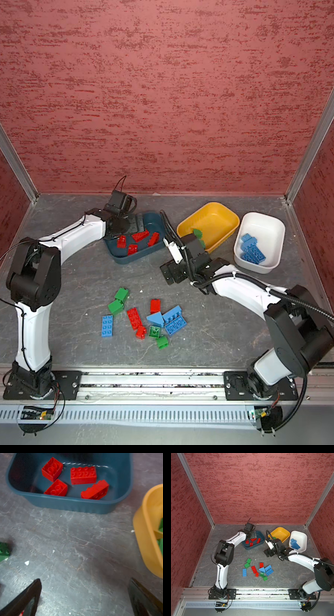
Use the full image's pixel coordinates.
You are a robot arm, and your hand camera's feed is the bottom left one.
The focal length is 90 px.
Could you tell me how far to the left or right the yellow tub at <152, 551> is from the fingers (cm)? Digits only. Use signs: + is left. -11.1
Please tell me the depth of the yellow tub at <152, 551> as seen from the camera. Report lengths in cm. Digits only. 14.5
